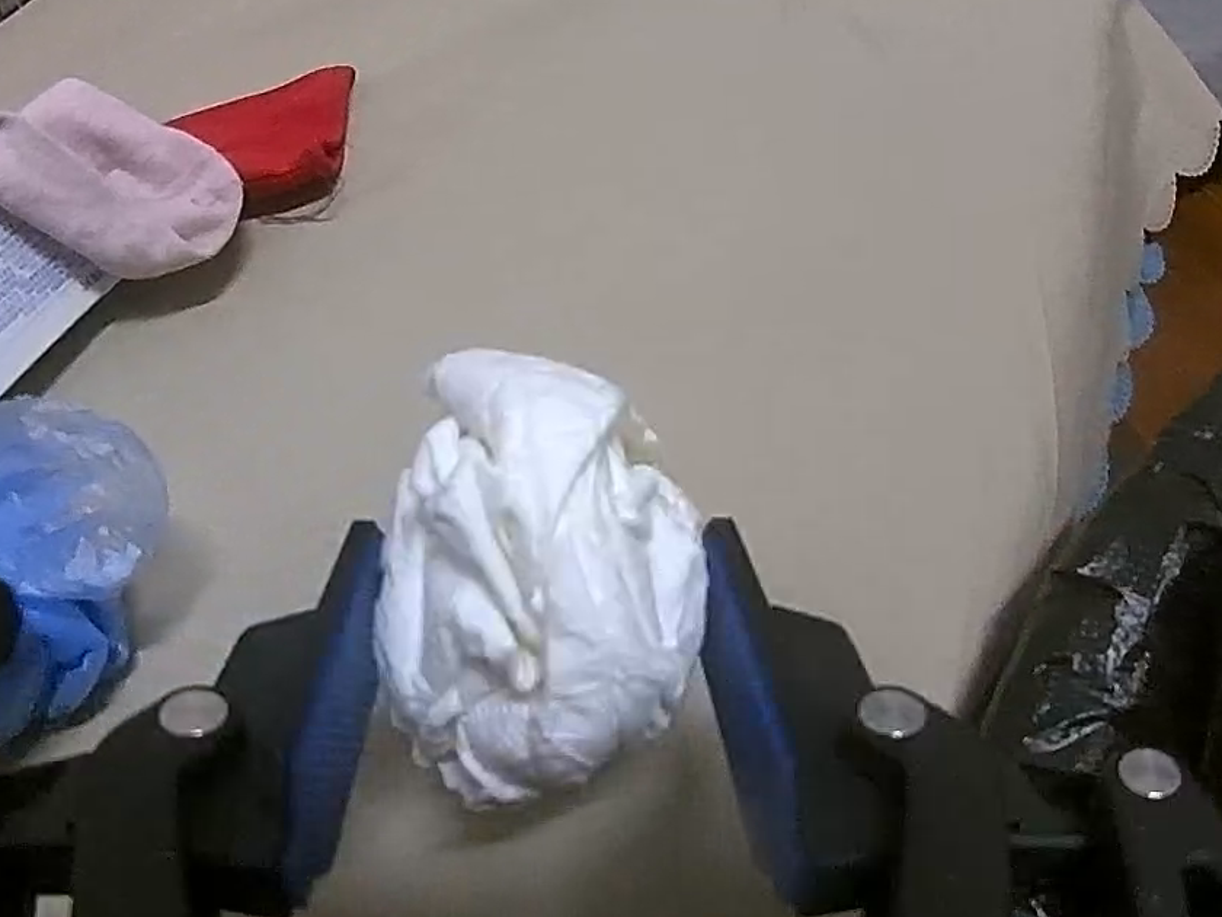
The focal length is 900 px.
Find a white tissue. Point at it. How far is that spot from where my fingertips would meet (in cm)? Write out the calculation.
Where the fingertips would meet: at (552, 577), depth: about 12.9 cm
White tissue: at (543, 594), depth: about 8.8 cm
Forward = object depth - fingertip depth = 8.8 - 12.9 = -4.1 cm
Right of the fingertips: about -0.1 cm
Down from the fingertips: about -1.0 cm
Straight-line distance = sqrt(forward^2 + right^2 + down^2) = sqrt((-4.1)^2 + (-0.1)^2 + (-1.0)^2) = 4.2 cm
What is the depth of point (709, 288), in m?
0.210
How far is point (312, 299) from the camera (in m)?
0.230
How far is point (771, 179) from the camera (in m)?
0.233
